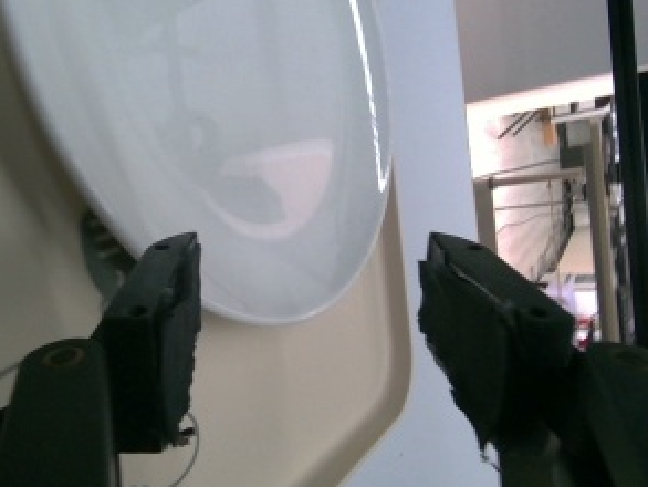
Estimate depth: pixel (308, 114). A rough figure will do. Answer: Around 9 inches.
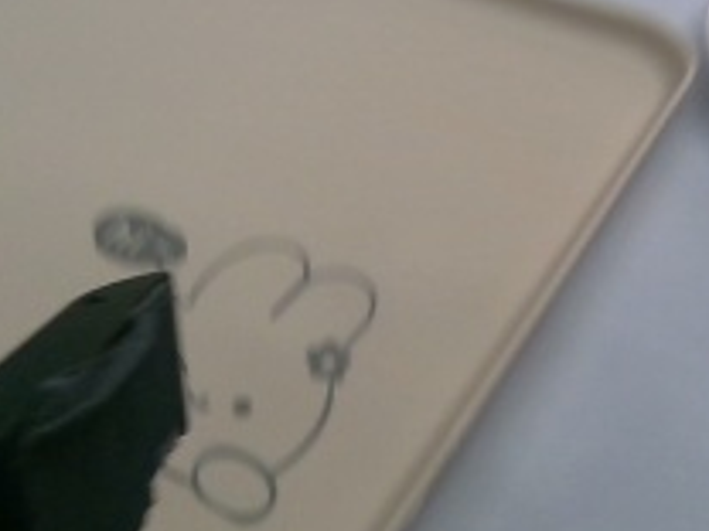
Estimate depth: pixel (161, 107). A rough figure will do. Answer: Around 11 inches.
